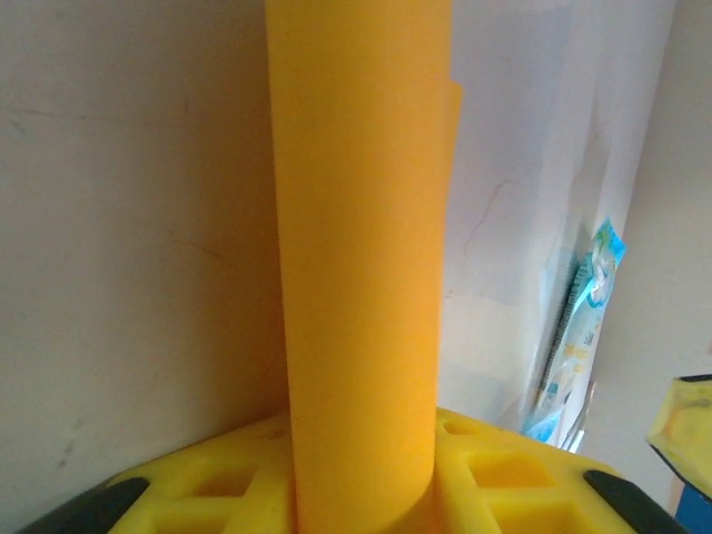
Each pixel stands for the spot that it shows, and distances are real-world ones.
| pixel (446, 342) distance from pixel (109, 369) | 11.5 centimeters |
| depth of pixel (18, 343) | 5.2 centimeters |
| distance between pixel (477, 97) and pixel (344, 95) | 10.4 centimeters |
| pixel (109, 369) camera depth | 6.1 centimeters |
| pixel (315, 339) or pixel (492, 264) in front | Pixel (315, 339) |
